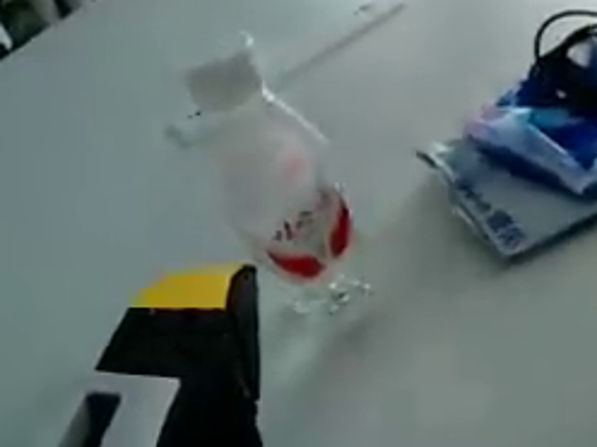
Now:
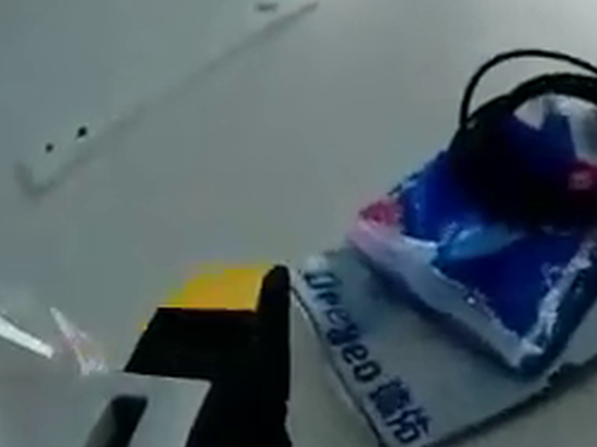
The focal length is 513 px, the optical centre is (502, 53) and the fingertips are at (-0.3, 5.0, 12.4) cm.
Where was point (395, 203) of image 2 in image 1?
[495, 106]
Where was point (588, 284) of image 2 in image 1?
out of view
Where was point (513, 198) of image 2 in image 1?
[574, 99]
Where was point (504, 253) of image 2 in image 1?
[569, 131]
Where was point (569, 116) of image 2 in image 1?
out of view
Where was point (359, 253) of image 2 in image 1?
[471, 138]
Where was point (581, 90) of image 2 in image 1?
out of view
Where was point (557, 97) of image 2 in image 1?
out of view
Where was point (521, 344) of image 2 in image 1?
[583, 178]
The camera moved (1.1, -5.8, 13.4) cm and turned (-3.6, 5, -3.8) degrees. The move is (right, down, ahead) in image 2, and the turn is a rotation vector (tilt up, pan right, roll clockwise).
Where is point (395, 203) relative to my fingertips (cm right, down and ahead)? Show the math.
Match in image 1: (495, 106)
Lens distortion: small
Corrected for the turn = (495, 106) rotated by (3.6, -5, 3.8) degrees = (448, 72)
Parallax in y = 72 - 203 = -131 px
Pixels from centre = 72 - 53 = 19 px
Depth = (focal length * move down - pixels from centre * move ahead) / parallax = (513 * (-5.8) - 19 * 13.4) / (-131) = (-2975.4 - 254.6) / (-131) = -3230 / (-131) = 24.7 cm
Right of the camera: about -5.4 cm
Down from the camera: about 7.5 cm
From the fingertips = (right, down, depth) - fingertips = (-5.4, 7.5, 24.7) - (-0.3, 5.0, 12.4) = (-5.1, 2.5, 12.3) cm
Between the fingers? no
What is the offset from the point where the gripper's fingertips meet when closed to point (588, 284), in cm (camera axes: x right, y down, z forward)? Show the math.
Match in image 1: out of view, so can't triangulate
Depth: about 21.5 cm
Right of the camera: about 3.9 cm
Down from the camera: about 10.6 cm
From the fingertips = (right, down, depth) - fingertips = (3.9, 10.6, 21.5) - (-0.3, 5.0, 12.4) = (4.2, 5.6, 9.1) cm
Between the fingers? no
